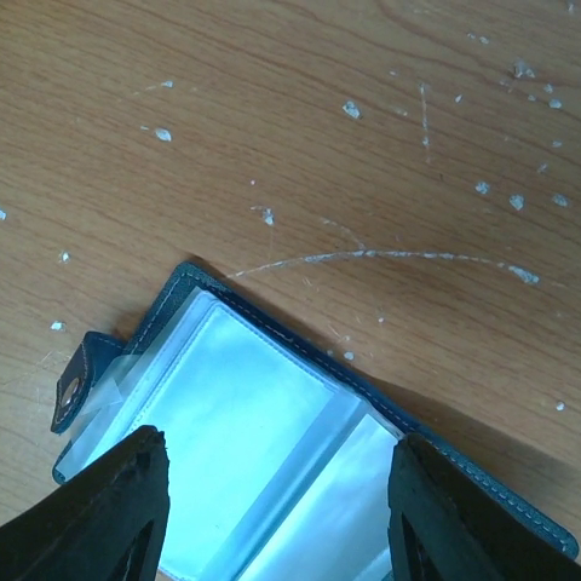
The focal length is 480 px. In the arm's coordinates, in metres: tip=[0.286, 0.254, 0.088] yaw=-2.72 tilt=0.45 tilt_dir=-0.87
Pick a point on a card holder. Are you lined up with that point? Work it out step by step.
Card holder: pixel (294, 484)
Spot straight below the gripper: (309, 375)
Offset right in the image ≈ -0.006 m
Offset up in the image ≈ -0.040 m
Image right, in the arm's axes = (cos(yaw), sin(yaw)) = (cos(-2.72), sin(-2.72)) = (-0.912, -0.409)
Image up, in the arm's axes = (-sin(yaw), cos(yaw)) = (0.409, -0.912)
Move = offset right × image right + offset up × image up = -0.006 × (-0.912, -0.409) + (-0.040) × (0.409, -0.912) = (-0.011, 0.039) m
Goal = tip + move = (0.286, 0.254) + (-0.011, 0.039) = (0.275, 0.293) m
Length of the move = √((-0.011)² + 0.039²) = 0.041 m
Lined up (within 0.02 m)? 0.041 ≥ 0.02, so no
